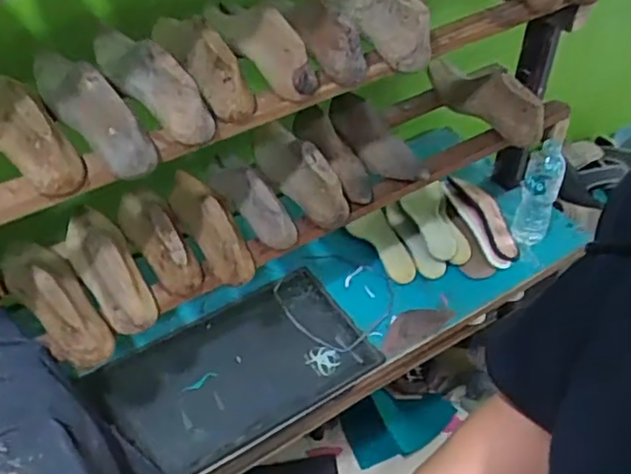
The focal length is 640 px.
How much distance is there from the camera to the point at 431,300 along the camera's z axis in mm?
1166

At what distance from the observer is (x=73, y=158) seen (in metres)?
0.660

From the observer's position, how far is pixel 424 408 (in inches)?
62.96

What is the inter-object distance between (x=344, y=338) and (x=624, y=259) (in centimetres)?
82.1

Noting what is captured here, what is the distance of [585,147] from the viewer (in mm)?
1867

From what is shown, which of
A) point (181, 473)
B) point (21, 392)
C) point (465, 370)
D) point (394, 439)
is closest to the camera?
point (21, 392)

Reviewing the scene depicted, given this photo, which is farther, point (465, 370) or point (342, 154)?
point (465, 370)

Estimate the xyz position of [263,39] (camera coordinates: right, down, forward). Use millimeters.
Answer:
(-63, -237, 772)

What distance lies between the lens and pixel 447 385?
5.943ft

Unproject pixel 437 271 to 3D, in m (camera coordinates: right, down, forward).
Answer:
(0.227, 0.064, 1.191)

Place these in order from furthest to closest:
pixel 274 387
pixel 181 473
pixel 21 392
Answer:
pixel 274 387 > pixel 181 473 > pixel 21 392

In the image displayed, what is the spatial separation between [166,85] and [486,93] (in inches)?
21.64

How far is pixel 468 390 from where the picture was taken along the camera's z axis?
66.09 inches

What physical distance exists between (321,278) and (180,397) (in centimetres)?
33.4

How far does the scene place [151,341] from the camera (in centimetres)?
109.8

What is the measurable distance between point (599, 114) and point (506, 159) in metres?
0.615

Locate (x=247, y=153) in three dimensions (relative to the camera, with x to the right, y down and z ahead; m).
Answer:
(-0.108, -0.134, 1.027)

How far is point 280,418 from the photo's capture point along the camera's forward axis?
99.9 cm

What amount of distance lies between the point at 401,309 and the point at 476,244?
0.202 meters

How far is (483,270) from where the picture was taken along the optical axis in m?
1.195

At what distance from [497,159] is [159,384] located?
772mm

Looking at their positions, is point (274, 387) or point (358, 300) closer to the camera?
point (274, 387)

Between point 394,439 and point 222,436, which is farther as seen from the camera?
point 394,439
